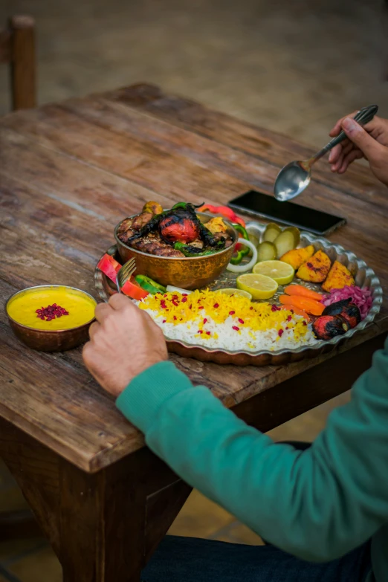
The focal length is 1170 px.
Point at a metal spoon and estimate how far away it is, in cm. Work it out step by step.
Pixel: (303, 169)
Edge pixels: (275, 196), (376, 105)
Span in pixels = √((376 - 275)² + (196 - 105)²) = 136 px
True span ≈ 20.3 cm
Distance from the camera = focal length × true span / span in pixels = 1170 × 20.3 / 136 = 174.6 cm
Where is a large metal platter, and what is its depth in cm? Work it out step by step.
Pixel: (284, 353)
Edge pixels: (103, 299), (382, 291)
Span in pixels = √((382 - 103)² + (299 - 291)²) = 279 px
True span ≈ 33.5 cm
Distance from the camera = focal length × true span / span in pixels = 1170 × 33.5 / 279 = 140.5 cm
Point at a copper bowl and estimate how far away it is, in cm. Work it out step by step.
Pixel: (178, 265)
Edge pixels: (123, 261), (229, 261)
Span in pixels = 229 - 123 = 106 px
True span ≈ 13.2 cm
Distance from the camera = focal length × true span / span in pixels = 1170 × 13.2 / 106 = 145.7 cm
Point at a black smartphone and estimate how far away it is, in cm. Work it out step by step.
Pixel: (286, 212)
Edge pixels: (231, 201), (344, 223)
Span in pixels = √((344 - 231)² + (223 - 201)²) = 115 px
True span ≈ 17.2 cm
Distance from the camera = focal length × true span / span in pixels = 1170 × 17.2 / 115 = 175.0 cm
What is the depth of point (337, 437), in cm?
116.3
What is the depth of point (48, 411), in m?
1.28
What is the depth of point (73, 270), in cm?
154.6
